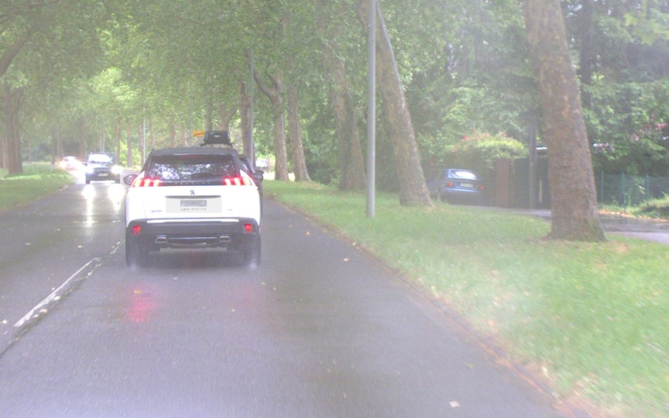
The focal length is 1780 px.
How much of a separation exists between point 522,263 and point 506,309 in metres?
4.77

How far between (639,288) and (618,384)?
686 centimetres

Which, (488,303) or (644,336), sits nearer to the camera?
(644,336)

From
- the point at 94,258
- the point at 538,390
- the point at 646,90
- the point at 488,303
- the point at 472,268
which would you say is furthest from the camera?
the point at 646,90

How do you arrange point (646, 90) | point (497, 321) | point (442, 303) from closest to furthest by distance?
point (497, 321) < point (442, 303) < point (646, 90)

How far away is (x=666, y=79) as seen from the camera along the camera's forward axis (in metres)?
48.7

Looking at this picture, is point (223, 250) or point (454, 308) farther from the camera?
point (223, 250)

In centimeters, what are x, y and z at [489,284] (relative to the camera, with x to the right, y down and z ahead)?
(151, 73, 1734)

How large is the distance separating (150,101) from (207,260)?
2081 millimetres

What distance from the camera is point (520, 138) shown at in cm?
6618

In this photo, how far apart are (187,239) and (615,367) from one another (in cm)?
1167

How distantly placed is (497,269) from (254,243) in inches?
142

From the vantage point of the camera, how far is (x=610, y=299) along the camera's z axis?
15.5m

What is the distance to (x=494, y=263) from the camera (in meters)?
20.6

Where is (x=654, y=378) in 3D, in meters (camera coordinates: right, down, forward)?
(1.93, 1.02, 10.79)

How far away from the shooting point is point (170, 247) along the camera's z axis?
2211 cm

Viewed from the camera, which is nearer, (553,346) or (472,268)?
(553,346)

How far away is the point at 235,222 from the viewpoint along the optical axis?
22.0 metres

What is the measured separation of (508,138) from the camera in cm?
6618

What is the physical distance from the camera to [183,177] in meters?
22.1

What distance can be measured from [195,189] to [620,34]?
3135cm

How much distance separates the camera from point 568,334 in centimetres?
1290

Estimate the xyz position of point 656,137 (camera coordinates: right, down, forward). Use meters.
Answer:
(8.90, -1.97, 49.44)
